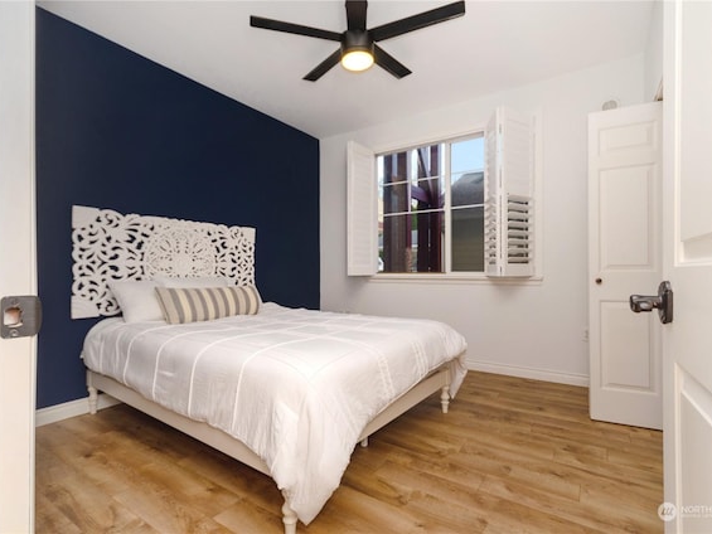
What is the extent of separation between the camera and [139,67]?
9.58 feet

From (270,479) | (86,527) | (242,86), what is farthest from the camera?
(242,86)

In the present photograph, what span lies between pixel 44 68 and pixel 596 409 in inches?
172

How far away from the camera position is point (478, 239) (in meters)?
3.81

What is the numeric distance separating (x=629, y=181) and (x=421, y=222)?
2073mm

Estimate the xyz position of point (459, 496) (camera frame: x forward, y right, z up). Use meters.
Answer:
(1.63, 0.46, -1.02)

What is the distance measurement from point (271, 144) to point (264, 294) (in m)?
1.71

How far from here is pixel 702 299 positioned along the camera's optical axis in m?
0.58

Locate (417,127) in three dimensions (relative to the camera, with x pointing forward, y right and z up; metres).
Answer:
(4.07, 0.68, 1.55)

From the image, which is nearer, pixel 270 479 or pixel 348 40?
pixel 270 479

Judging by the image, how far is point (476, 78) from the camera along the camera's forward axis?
332cm

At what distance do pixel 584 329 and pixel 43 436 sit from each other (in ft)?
13.2

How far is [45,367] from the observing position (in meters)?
2.42

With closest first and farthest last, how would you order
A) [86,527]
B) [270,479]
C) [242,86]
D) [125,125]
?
[86,527] → [270,479] → [125,125] → [242,86]

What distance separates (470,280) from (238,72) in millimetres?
2921

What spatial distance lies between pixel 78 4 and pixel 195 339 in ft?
7.75

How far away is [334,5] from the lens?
2.37m

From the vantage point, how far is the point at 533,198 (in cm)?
339

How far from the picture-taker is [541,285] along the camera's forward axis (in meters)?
3.39

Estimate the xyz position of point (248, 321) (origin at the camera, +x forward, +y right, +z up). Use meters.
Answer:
(2.67, -0.79, -0.40)

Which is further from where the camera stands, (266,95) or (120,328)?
(266,95)

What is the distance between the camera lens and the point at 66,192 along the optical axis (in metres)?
2.52

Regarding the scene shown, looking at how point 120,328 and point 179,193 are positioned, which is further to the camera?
point 179,193
